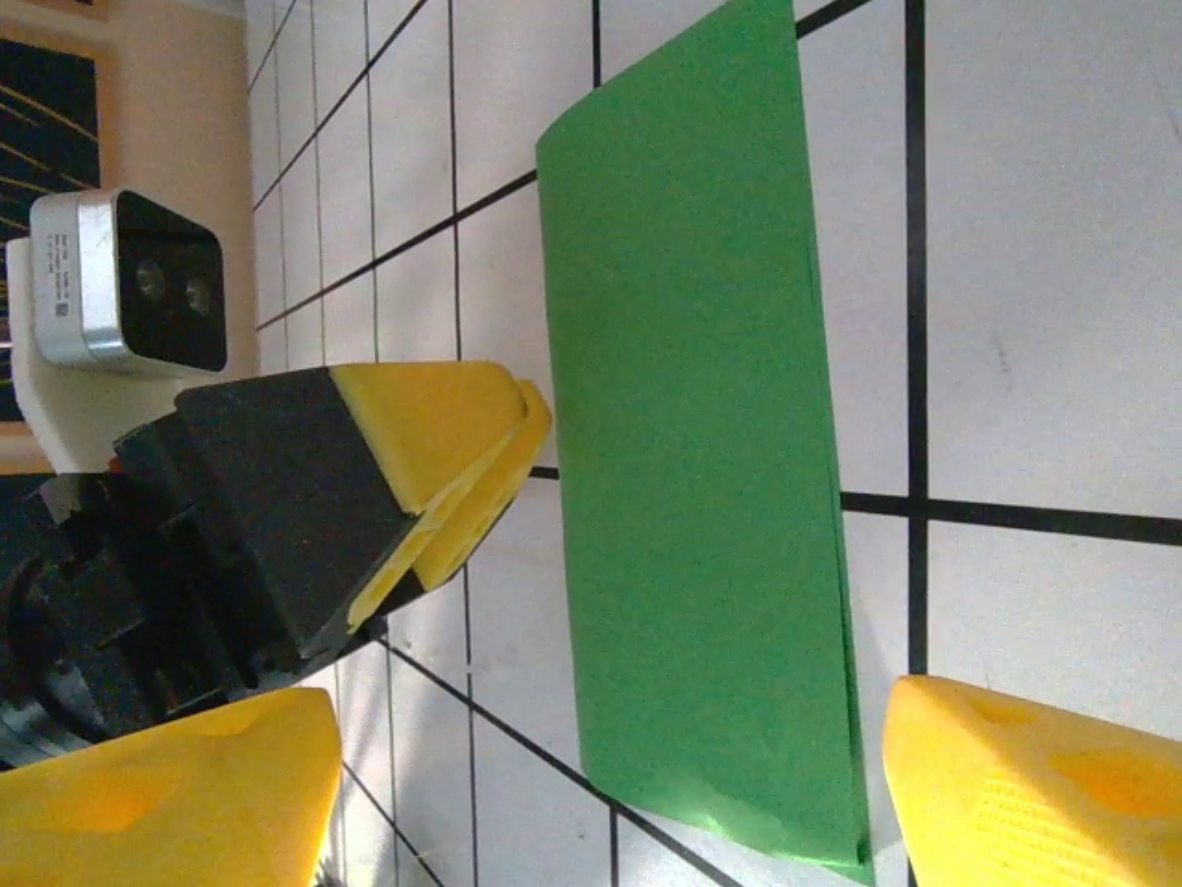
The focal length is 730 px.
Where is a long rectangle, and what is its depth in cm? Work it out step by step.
Position in the image: (704, 464)
Edges: (659, 47), (729, 839)
Apparent size = √((729 - 659)² + (839 - 47)²) = 795 px
True size ≈ 20.4 cm
Distance from the camera = focal length · true size / apparent size = 730 · 20.4 / 795 = 18.7 cm
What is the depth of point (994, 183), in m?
0.123
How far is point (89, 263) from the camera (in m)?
0.175
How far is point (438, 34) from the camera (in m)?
0.302
